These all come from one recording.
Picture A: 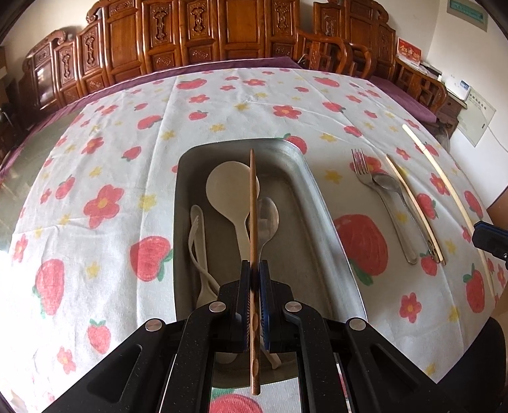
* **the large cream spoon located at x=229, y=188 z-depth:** 8.2 inches
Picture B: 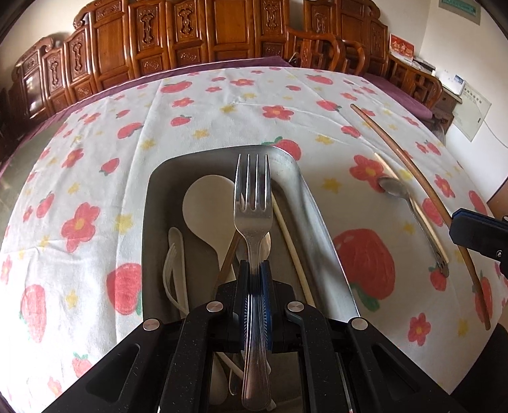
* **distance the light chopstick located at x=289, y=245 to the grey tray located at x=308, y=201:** 1.8 inches
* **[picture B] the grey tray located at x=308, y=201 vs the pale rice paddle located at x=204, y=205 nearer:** the grey tray
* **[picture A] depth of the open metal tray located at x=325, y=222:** 6.3 inches
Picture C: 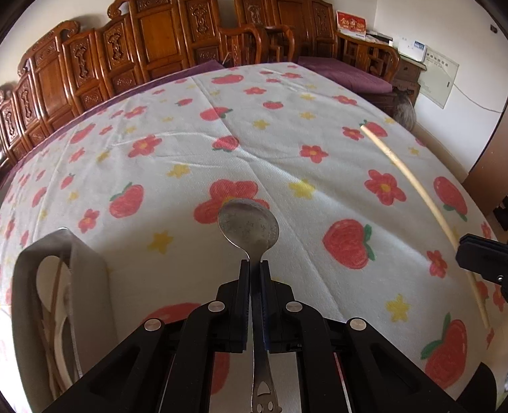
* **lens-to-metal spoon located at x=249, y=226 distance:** 5.4 inches
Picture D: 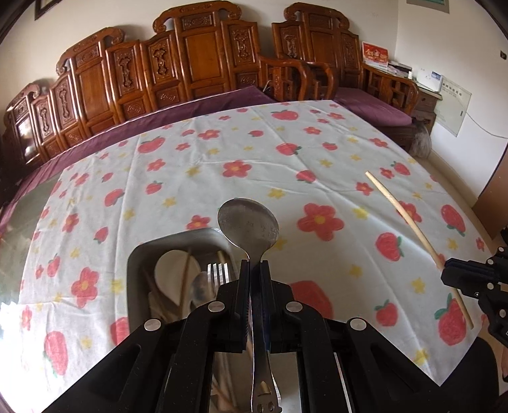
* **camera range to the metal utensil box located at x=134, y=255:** 8.0 inches
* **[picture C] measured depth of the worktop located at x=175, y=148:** 10.1 inches
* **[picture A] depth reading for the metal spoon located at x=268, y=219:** 8.0 inches
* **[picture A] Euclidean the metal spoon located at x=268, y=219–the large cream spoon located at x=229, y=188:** 2.0 inches
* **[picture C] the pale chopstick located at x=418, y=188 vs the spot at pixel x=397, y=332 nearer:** the spot at pixel x=397, y=332
